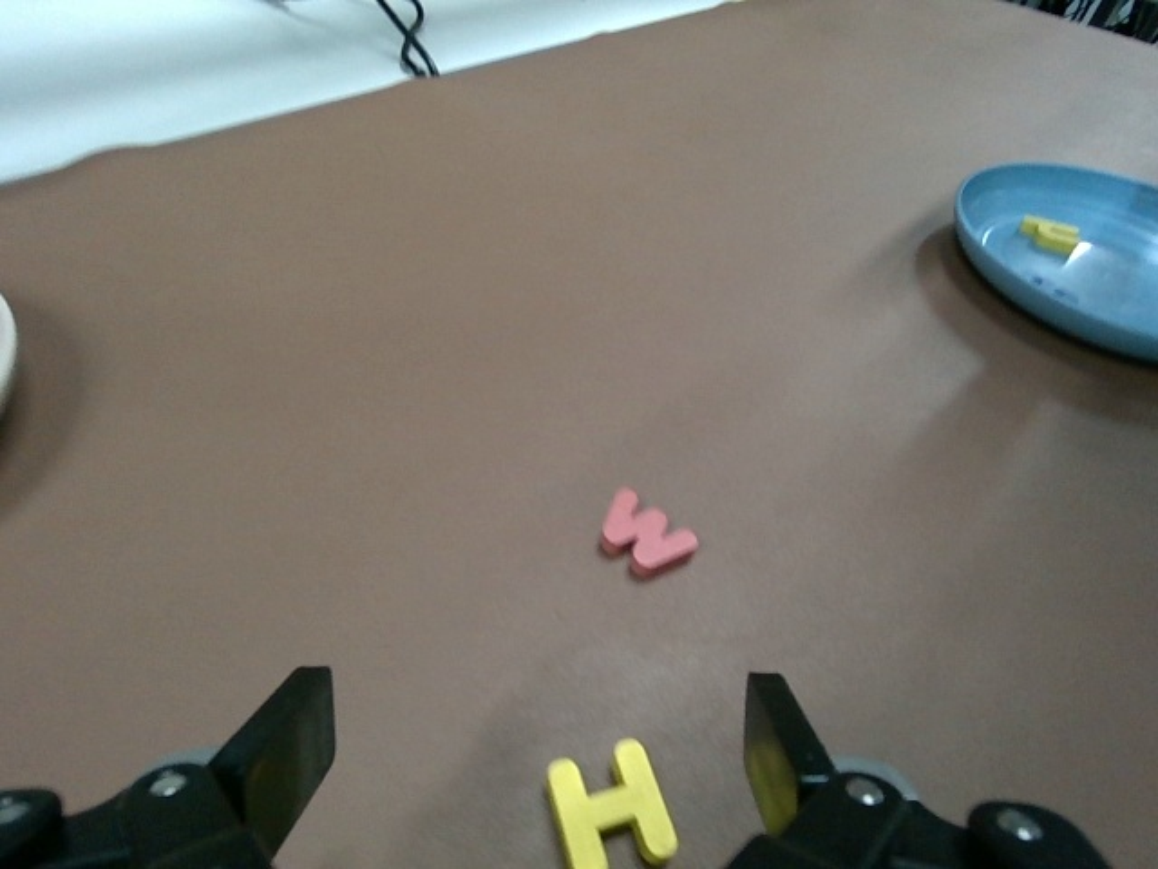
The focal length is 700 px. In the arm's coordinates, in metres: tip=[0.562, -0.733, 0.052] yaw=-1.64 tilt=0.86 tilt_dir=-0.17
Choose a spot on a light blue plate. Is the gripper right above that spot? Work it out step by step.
Light blue plate: at (1095, 294)
Going straight down, the gripper lands at: (531, 785)
Gap right in the picture ≈ 0.320 m
Gap up in the picture ≈ 0.274 m
Picture right, in the arm's axes = (cos(yaw), sin(yaw)) = (cos(-1.64), sin(-1.64)) = (-0.069, -0.998)
Picture up, in the arm's axes = (-sin(yaw), cos(yaw)) = (0.998, -0.069)
Move = gap right × picture right + gap up × picture up = 0.320 × (-0.069, -0.998) + 0.274 × (0.998, -0.069) = (0.251, -0.338) m
New position = tip + move = (0.562, -0.733) + (0.251, -0.338) = (0.813, -1.071) m
Length of the move = √(0.251² + (-0.338)²) = 0.421 m
Lined up (within 0.02 m)? 0.421 ≥ 0.02, so no
